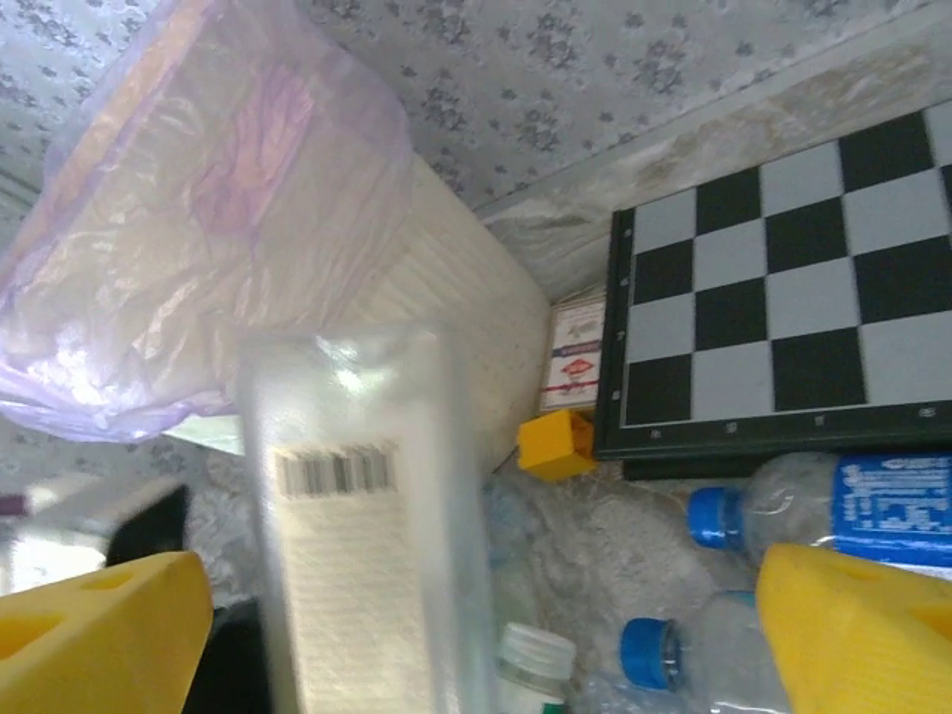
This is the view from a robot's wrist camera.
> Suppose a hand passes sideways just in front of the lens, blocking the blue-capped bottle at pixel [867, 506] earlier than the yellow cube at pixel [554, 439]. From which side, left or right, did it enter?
right
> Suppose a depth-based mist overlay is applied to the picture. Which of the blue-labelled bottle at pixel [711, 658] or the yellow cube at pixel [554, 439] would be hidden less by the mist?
the blue-labelled bottle
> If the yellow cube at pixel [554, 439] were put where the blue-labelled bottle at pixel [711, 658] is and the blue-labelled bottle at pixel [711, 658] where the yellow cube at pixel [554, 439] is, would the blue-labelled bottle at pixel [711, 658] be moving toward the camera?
no
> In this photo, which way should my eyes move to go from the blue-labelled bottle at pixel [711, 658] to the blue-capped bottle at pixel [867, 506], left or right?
right
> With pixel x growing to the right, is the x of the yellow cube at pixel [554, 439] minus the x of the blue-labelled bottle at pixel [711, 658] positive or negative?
negative
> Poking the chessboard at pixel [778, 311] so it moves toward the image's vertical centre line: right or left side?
right
